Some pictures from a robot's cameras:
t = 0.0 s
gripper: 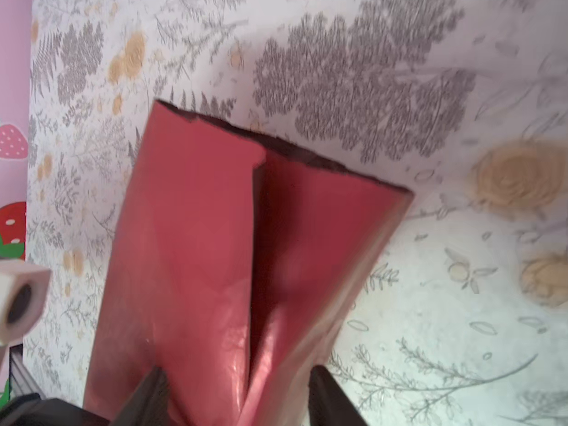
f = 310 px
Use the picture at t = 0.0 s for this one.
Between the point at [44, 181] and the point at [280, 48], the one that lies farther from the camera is the point at [44, 181].
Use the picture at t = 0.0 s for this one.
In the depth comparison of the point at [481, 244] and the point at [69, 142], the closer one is the point at [481, 244].
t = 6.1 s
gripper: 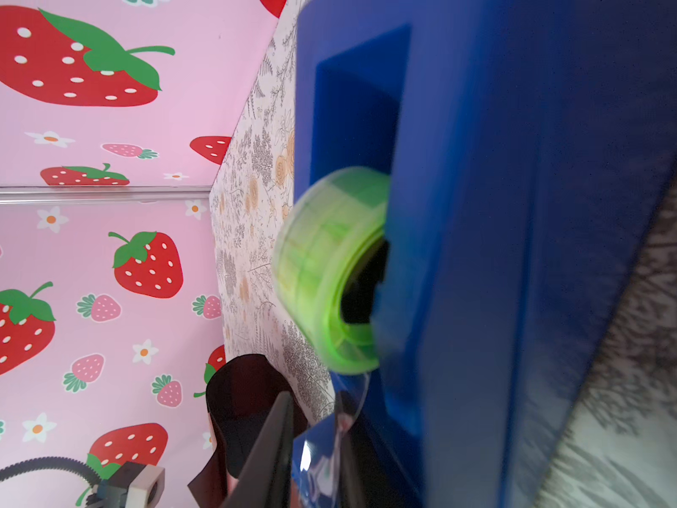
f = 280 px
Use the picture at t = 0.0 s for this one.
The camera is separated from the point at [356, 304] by 18.0 centimeters.
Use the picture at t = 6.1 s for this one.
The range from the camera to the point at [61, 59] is 29.5 centimeters.
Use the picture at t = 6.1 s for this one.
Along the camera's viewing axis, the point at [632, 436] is 8.0 centimeters out.
